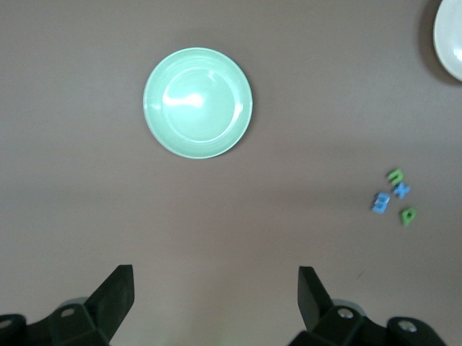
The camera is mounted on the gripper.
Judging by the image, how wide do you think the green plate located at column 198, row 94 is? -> Approx. 7.9 inches.
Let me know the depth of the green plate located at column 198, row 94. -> Approx. 20.9 inches.
